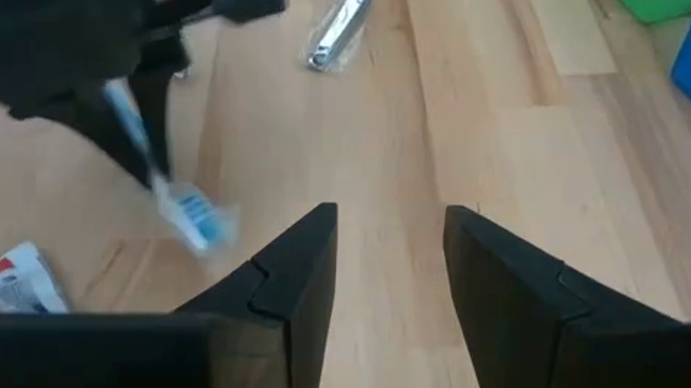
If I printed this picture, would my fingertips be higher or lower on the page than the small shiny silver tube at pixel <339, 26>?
Lower
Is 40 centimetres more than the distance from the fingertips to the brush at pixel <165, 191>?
Yes
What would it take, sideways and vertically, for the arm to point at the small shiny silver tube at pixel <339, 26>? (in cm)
2.2 centimetres left, 1.7 centimetres up
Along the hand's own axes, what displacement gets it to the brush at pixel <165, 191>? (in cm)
11.3 centimetres left, 5.7 centimetres down, 12.9 centimetres forward
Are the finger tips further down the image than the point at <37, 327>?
No
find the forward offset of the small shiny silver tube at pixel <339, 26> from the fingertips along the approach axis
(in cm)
23.0 centimetres
